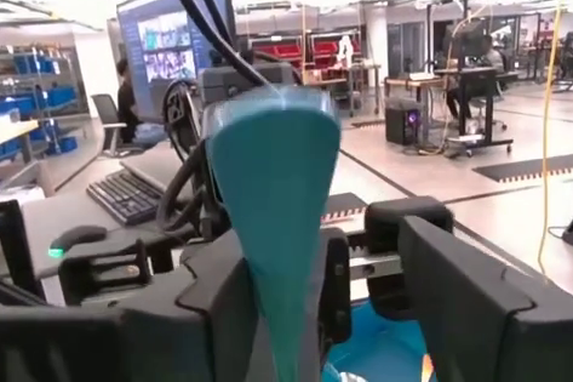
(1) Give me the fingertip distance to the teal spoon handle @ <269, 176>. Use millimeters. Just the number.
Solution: 39
